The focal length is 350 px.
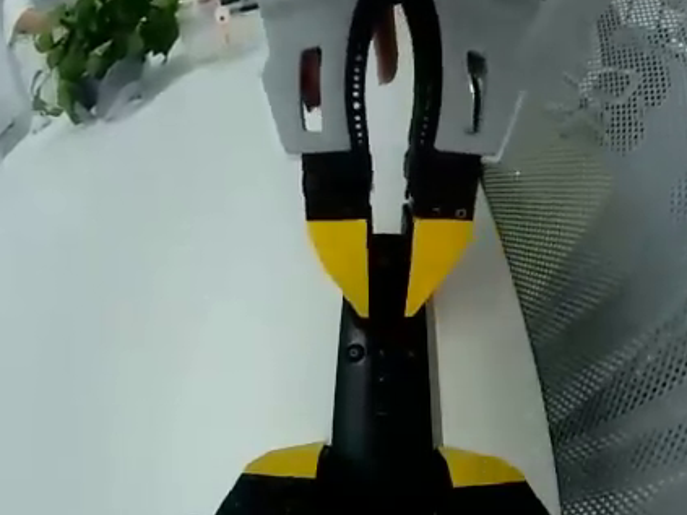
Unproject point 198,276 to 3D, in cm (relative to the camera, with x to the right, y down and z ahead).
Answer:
(-8.6, 1.0, 19.1)

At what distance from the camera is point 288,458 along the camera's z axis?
8.8 cm

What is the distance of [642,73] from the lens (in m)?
0.14

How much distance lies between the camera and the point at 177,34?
1.648 feet

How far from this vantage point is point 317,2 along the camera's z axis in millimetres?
78

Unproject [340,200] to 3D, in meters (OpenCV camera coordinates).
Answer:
(-0.001, -0.018, 0.107)

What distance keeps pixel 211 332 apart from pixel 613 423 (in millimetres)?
272

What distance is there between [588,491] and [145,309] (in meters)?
0.35

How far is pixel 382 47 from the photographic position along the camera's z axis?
125 millimetres

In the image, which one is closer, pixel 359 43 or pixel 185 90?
pixel 359 43

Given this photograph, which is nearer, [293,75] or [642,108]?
[293,75]

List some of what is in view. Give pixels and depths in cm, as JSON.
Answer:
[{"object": "black remote", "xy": [379, 411], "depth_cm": 11.2}, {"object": "table", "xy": [142, 330], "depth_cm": 17.0}]

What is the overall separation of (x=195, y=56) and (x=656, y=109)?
684 mm

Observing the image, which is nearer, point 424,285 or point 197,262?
point 424,285

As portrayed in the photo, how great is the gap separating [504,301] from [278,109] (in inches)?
5.43

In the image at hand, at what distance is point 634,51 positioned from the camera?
142 mm

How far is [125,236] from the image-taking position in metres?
0.23

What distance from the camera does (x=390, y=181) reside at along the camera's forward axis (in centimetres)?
23.1
